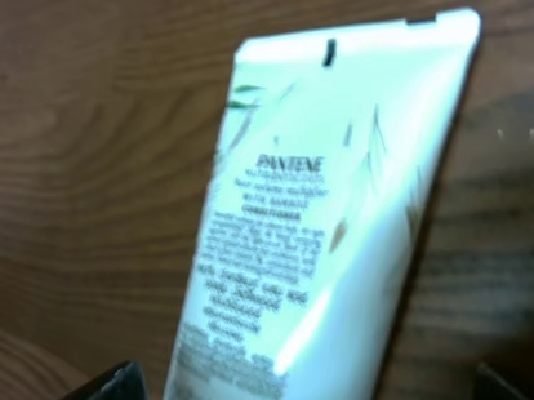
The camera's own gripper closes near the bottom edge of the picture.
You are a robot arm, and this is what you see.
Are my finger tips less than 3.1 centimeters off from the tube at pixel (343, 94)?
Nope.

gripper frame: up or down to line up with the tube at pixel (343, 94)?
Up.

